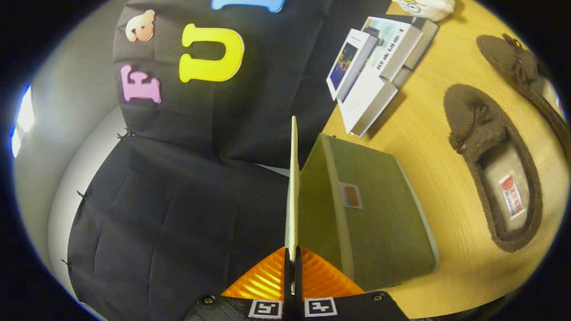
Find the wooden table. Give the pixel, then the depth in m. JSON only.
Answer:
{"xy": [434, 136], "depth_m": 0.262}

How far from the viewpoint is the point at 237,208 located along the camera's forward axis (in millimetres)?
919

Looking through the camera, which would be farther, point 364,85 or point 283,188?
point 283,188

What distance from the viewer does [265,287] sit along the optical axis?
0.261 feet

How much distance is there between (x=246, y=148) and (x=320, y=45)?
76.1 cm

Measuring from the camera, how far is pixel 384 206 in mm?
233

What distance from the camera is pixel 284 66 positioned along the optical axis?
727 millimetres

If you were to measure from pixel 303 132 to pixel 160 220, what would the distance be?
2.918 feet

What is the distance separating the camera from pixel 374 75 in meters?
0.361

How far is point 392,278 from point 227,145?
110.5 centimetres

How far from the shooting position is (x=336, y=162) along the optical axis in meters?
0.274

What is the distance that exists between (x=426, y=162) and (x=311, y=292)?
321mm

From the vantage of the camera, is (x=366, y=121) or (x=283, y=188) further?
(x=283, y=188)

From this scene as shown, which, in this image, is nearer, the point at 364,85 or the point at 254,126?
the point at 364,85

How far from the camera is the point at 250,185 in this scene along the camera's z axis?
1041 millimetres

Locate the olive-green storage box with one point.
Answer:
[375,218]

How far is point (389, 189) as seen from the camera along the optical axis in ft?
0.866

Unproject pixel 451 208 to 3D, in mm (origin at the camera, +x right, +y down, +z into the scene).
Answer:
(249, 77, 200)

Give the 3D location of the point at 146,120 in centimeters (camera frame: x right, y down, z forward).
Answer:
(-89.4, -31.3, 97.9)
